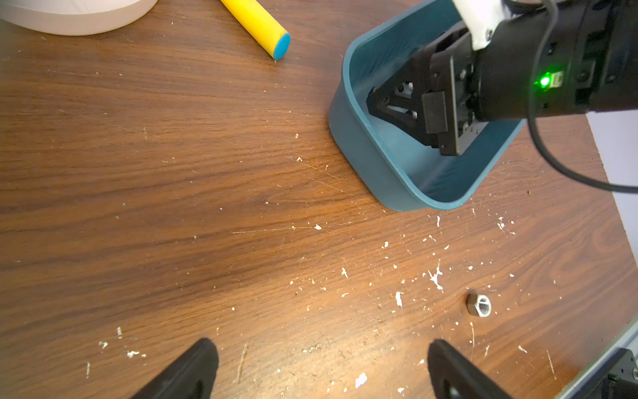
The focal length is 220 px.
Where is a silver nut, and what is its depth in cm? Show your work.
Pixel: (479, 305)
Edges: (467, 303), (491, 307)
Apparent size = √((491 - 467)² + (307 - 303)²) = 24 px
True size ≈ 3.0 cm
Distance = focal length × true size / apparent size = 220 × 3.0 / 24 = 27.5 cm
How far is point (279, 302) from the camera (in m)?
0.197
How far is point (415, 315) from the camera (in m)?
0.244
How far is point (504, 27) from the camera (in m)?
0.134
